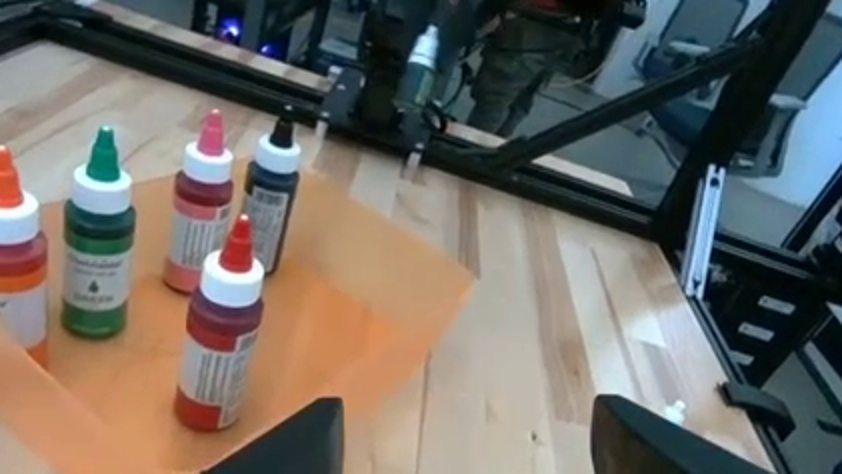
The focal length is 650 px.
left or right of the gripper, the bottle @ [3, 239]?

left

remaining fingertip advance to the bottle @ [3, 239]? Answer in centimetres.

around 17.8 cm

